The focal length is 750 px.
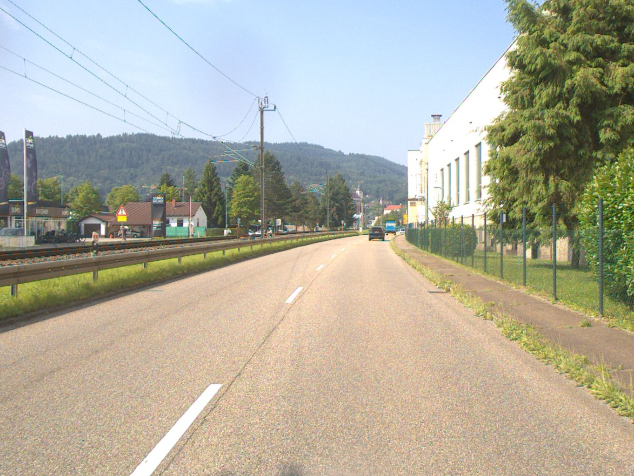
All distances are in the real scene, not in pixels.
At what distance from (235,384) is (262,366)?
0.94 metres

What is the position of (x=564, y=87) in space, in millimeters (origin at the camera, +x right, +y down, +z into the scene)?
(5904, -3413, 17571)

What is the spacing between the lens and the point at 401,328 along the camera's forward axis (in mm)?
11786

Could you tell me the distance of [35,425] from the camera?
5.89 meters

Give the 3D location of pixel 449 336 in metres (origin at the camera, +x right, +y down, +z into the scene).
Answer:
(1.92, 1.37, 10.84)

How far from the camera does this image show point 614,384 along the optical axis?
6.83m

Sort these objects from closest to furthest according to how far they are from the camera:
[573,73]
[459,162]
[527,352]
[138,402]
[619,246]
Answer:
[138,402]
[527,352]
[619,246]
[573,73]
[459,162]

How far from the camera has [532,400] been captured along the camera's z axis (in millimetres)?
6806

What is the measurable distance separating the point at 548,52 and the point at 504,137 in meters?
8.53

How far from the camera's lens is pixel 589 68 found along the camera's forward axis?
17.7 m

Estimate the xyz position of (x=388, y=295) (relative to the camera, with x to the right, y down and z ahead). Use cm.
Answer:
(165, 127, 1739)

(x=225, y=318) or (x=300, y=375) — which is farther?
(x=225, y=318)

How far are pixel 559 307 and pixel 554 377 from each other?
6.27 m

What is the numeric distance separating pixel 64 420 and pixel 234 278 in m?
16.5

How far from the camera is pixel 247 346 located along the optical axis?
971cm

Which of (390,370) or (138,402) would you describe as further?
(390,370)

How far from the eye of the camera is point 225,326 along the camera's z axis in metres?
11.8

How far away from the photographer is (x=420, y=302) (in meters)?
15.9

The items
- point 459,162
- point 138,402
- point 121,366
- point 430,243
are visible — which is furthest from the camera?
point 459,162

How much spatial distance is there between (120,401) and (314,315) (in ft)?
22.7

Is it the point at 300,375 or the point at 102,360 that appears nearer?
the point at 300,375

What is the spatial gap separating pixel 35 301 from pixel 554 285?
10867 mm

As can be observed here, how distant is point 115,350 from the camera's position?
9.44 m
